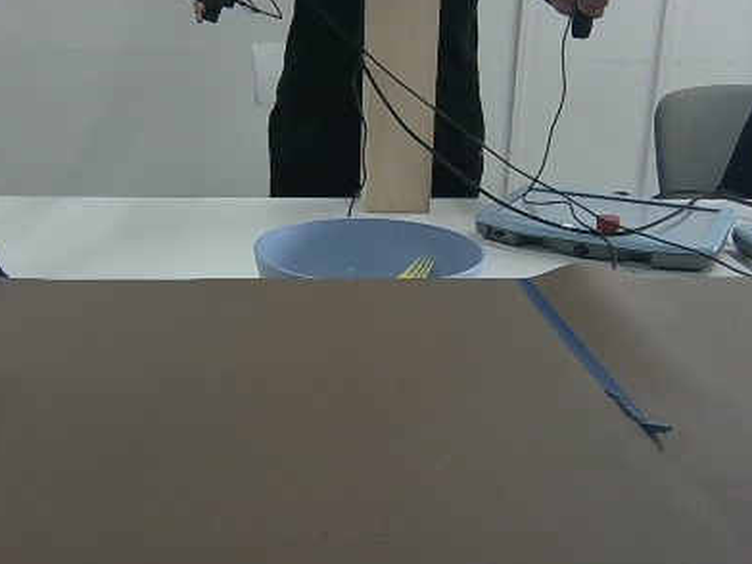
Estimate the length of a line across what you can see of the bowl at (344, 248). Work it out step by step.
Real span ≈ 19.4 cm
Edge pixels: (256, 247), (480, 247)
Apparent span = 480 - 256 = 224 px
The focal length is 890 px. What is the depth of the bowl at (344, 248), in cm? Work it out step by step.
Depth = focal length * real span / apparent span = 890 * 19.4 / 224 = 77.1 cm
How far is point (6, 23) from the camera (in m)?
2.322
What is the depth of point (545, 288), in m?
0.641
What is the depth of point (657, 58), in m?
2.568
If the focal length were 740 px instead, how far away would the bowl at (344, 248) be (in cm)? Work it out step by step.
Depth = focal length * real span / apparent span = 740 * 19.4 / 224 = 64.1 cm
